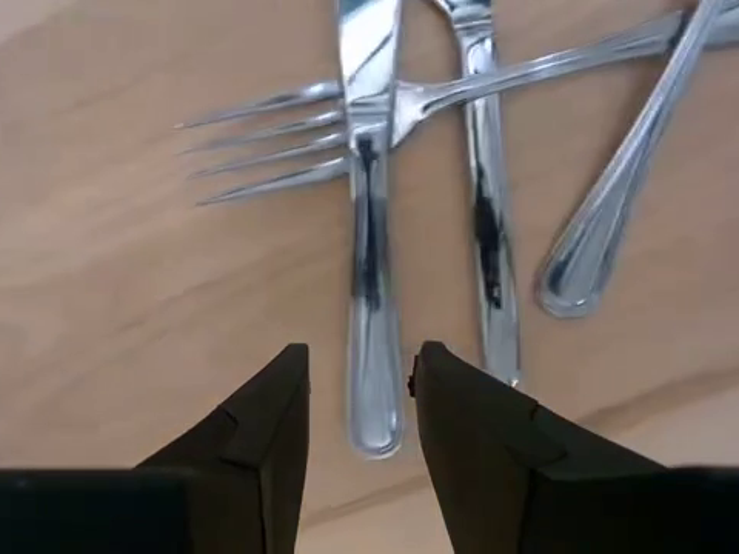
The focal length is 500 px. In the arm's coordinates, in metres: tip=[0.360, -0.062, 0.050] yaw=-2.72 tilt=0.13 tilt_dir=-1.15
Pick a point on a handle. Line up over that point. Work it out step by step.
Handle: pixel (373, 348)
Going straight down, the gripper lands at: (342, 304)
Offset right in the image ≈ 0.010 m
Offset up in the image ≈ -0.014 m
Image right, in the arm's axes = (cos(yaw), sin(yaw)) = (cos(-2.72), sin(-2.72)) = (-0.912, -0.409)
Image up, in the arm's axes = (-sin(yaw), cos(yaw)) = (0.409, -0.912)
Move = offset right * image right + offset up * image up = 0.010 * (-0.912, -0.409) + (-0.014) * (0.409, -0.912) = (-0.015, 0.009) m
Target = tip + move = (0.360, -0.062) + (-0.015, 0.009) = (0.345, -0.053) m
Length of the move = sqrt((-0.015)^2 + 0.009^2) = 0.017 m
Lined up already (within 0.02 m)? 0.017 < 0.02, so yes
